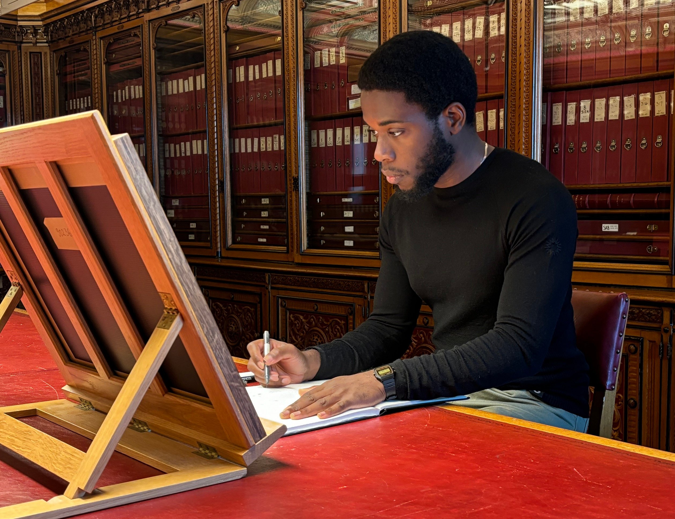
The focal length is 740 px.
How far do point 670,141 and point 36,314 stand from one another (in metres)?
2.19

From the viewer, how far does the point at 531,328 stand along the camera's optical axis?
129cm

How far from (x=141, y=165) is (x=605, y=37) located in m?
2.37

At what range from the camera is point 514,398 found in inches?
54.9

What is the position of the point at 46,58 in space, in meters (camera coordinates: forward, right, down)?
(5.36, -2.10, -1.45)

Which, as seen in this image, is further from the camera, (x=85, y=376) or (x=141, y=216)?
(x=85, y=376)

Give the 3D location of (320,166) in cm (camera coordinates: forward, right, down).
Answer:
(372, -8, -46)

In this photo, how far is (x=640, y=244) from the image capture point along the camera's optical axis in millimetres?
2672

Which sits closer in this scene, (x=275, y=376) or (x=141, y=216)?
(x=141, y=216)

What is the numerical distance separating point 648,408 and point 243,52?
2.69m

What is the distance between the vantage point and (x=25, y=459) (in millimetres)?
936

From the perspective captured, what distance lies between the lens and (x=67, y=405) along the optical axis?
1156mm

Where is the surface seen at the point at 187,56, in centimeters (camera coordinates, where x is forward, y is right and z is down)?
(431, -87, -118)

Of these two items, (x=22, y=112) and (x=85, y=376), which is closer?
(x=85, y=376)

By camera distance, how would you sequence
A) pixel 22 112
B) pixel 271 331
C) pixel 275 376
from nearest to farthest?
pixel 275 376, pixel 271 331, pixel 22 112

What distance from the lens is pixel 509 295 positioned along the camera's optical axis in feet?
4.34

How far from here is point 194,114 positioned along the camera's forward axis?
14.3 ft

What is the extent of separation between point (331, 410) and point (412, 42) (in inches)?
29.4

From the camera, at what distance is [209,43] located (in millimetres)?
4125

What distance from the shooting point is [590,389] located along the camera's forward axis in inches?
95.2

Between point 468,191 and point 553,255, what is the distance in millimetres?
262

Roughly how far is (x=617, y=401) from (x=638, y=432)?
0.12 metres

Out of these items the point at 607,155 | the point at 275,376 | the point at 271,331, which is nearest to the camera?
the point at 275,376
